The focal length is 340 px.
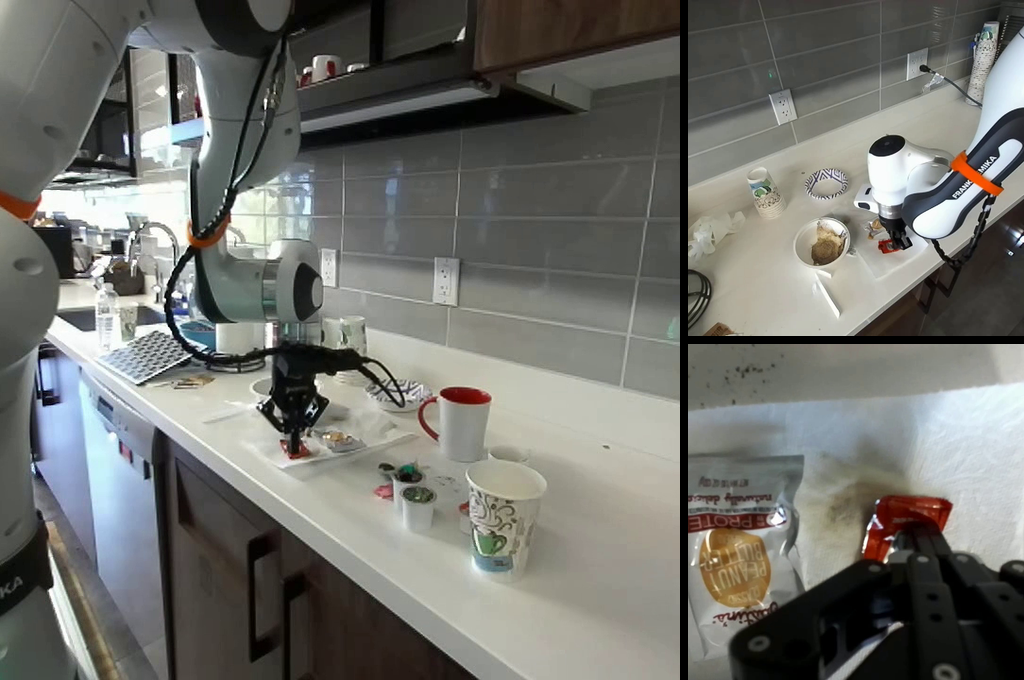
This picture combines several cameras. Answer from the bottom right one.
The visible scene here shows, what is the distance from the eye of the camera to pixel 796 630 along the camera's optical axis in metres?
0.091

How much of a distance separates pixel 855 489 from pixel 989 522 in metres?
0.069

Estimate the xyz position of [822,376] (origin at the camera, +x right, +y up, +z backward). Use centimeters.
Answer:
(-1.5, 5.9, -15.0)

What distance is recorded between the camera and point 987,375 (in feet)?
0.499

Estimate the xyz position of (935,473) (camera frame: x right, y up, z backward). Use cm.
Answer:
(3.7, 1.8, -16.0)

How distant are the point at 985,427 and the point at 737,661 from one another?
128mm

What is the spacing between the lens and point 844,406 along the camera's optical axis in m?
0.142

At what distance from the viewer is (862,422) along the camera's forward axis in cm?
14.7

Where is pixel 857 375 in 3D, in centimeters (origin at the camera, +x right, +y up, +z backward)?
(0.1, 6.0, -15.0)

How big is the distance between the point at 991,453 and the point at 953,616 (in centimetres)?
9.1

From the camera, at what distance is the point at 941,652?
7.4 cm

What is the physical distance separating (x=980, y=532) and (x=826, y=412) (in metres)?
0.095

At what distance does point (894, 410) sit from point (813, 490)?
0.052 meters

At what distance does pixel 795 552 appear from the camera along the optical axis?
0.164 meters

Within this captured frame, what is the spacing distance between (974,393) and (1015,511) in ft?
0.217

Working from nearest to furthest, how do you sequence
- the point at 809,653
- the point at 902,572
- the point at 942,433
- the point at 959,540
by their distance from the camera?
the point at 809,653, the point at 902,572, the point at 942,433, the point at 959,540

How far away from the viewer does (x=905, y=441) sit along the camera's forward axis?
0.153 meters

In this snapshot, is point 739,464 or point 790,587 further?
point 790,587

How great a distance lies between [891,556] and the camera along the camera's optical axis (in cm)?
14.7

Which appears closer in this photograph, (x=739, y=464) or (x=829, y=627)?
(x=829, y=627)

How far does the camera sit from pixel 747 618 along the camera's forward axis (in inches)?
6.82

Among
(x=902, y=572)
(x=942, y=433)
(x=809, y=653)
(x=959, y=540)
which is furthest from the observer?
(x=959, y=540)
